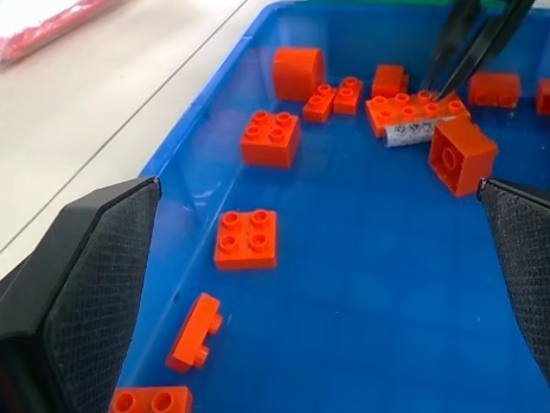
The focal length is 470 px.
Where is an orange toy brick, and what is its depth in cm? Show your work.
Pixel: (189, 351)
Edges: (180, 371), (216, 299)
Size in pixels = √((216 - 180)² + (371 - 299)²) = 80 px
Actual size ≈ 3.3 cm
Depth = focal length × actual size / size in pixels = 470 × 3.3 / 80 = 19.4 cm
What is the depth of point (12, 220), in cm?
29.1
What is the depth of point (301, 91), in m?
0.34
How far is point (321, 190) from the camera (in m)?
0.27
